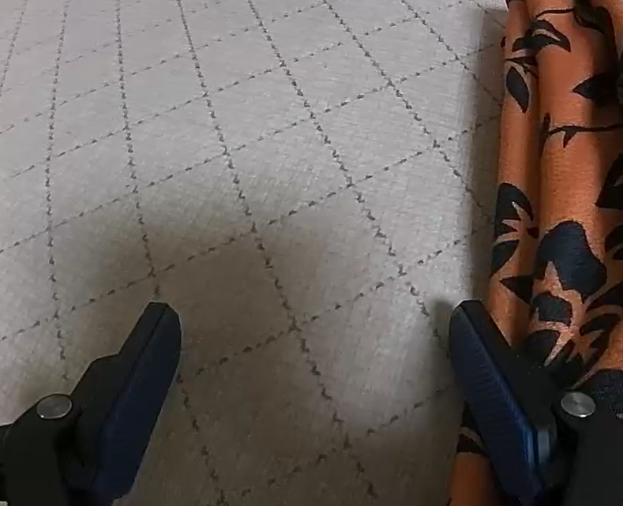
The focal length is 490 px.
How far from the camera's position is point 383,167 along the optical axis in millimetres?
157

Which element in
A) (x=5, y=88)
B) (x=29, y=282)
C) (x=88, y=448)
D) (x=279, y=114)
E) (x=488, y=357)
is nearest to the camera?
(x=88, y=448)

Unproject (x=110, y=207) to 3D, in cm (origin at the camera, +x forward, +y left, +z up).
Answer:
(15.6, 6.9, 1.4)

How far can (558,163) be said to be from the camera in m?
0.114

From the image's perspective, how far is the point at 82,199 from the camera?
158 mm

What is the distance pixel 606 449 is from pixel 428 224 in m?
0.092

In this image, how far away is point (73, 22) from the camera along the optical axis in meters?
0.228

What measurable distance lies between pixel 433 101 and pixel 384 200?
51 millimetres

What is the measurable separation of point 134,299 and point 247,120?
7.8 cm

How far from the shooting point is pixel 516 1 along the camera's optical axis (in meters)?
0.161

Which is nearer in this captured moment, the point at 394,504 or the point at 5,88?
the point at 394,504

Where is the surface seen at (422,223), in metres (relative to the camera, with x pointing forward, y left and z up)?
(0.145, -0.034, 0.008)

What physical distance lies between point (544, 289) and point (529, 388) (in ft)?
0.102

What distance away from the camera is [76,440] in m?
0.071

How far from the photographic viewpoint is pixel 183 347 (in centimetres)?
12.9

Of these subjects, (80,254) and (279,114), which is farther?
(279,114)

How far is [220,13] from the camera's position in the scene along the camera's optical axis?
0.702 feet

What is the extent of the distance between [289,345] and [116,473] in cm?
6.3

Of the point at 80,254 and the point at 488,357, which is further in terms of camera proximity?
the point at 80,254

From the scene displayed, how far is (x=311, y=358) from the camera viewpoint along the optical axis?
0.125 meters

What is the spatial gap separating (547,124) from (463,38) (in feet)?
0.290

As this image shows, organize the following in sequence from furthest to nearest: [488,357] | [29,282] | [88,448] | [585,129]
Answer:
[29,282], [585,129], [488,357], [88,448]

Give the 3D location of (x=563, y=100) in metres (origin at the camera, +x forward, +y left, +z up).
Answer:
(0.123, -0.074, 0.042)
